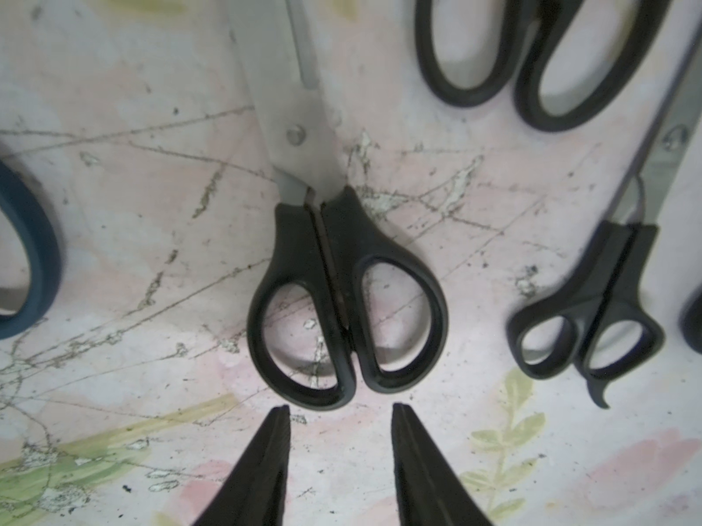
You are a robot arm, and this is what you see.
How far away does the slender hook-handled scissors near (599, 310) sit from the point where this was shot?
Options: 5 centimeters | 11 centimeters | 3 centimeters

11 centimeters

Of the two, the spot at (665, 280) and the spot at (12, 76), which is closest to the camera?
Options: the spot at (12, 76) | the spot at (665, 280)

the spot at (12, 76)

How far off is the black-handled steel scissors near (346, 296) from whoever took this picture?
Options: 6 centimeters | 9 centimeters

9 centimeters

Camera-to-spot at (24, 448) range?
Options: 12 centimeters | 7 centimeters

12 centimeters

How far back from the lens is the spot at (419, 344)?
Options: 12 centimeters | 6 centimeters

12 centimeters

